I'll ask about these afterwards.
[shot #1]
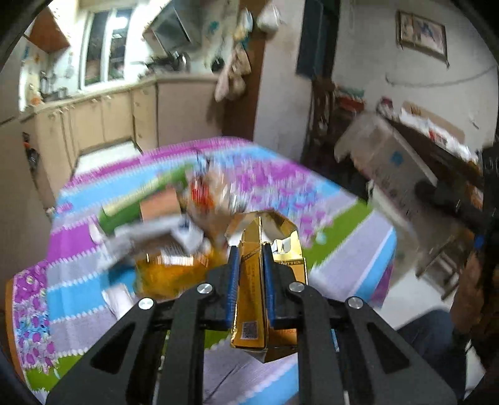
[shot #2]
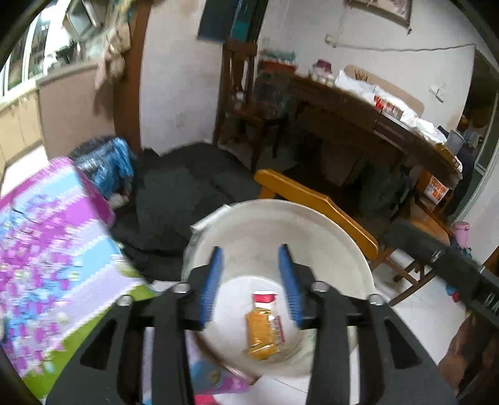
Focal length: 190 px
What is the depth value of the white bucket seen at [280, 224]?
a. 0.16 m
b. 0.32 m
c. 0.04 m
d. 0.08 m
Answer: b
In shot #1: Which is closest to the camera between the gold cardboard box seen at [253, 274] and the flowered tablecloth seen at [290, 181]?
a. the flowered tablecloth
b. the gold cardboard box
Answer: b
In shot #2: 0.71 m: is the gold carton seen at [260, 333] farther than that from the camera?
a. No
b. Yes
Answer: a
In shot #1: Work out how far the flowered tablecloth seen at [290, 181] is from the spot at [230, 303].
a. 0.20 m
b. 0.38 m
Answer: b
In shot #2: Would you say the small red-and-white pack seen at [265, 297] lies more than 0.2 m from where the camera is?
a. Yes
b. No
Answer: a
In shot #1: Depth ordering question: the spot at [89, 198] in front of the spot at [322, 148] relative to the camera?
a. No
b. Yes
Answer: b
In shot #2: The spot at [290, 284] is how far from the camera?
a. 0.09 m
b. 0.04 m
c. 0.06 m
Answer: a
